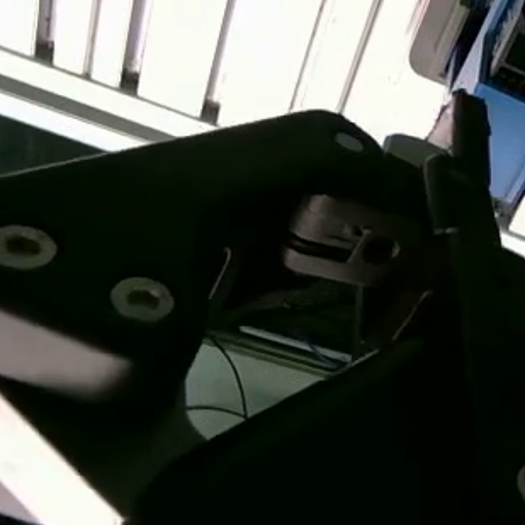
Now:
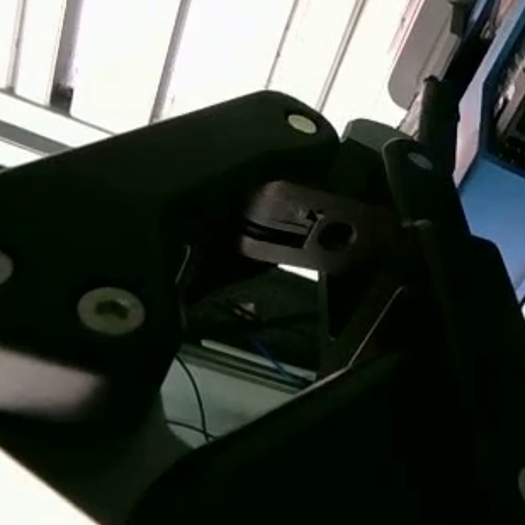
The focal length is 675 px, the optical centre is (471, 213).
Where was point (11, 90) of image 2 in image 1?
[87, 76]
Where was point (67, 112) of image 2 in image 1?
[134, 93]
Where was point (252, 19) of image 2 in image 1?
[290, 4]
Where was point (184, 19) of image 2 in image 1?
[232, 7]
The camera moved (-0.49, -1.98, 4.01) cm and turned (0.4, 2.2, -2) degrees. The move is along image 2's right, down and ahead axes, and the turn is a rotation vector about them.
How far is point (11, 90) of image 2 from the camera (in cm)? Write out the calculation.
Match in image 1: (87, 76)
Lens distortion: too large to triangulate
Depth by eye: about 27.6 cm
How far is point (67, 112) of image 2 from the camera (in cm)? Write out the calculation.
Match in image 1: (134, 93)
Lens distortion: too large to triangulate
Depth by eye: about 28.2 cm
